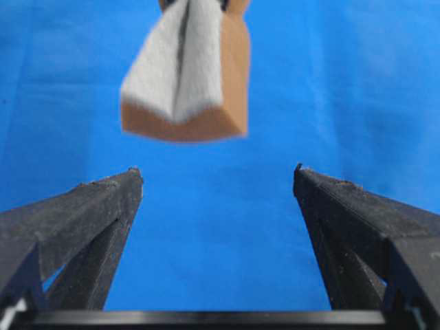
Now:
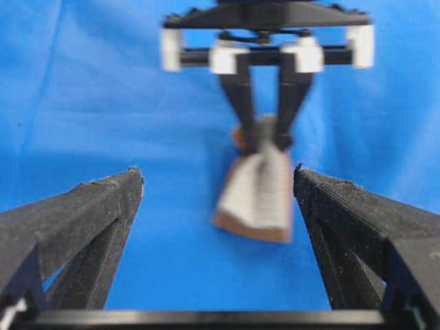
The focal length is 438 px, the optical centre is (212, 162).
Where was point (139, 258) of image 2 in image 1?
[134, 242]
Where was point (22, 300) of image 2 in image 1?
on the gripper
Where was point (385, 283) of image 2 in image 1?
on the gripper
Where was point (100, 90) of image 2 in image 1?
[92, 62]
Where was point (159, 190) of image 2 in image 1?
[154, 170]
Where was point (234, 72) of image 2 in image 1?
moved
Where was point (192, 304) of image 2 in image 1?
[189, 290]
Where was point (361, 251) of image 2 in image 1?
on the gripper
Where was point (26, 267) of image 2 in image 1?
on the gripper
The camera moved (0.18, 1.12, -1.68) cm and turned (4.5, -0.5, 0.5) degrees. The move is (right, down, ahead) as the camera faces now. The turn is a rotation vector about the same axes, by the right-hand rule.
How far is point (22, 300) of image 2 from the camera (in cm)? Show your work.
Match in image 1: it moves with the camera, so can't triangulate
Estimated depth ≈ 8.9 cm
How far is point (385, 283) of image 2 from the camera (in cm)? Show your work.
Match in image 1: it moves with the camera, so can't triangulate
Estimated depth ≈ 9.2 cm
